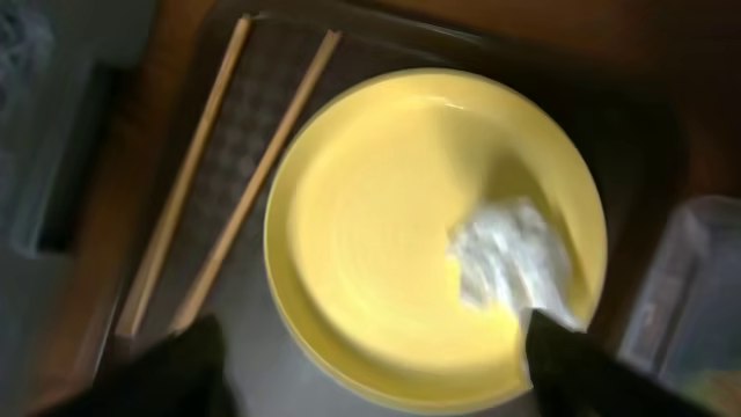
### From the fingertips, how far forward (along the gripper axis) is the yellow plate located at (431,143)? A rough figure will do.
about 15 centimeters

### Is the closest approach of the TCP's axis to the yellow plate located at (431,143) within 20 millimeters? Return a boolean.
false

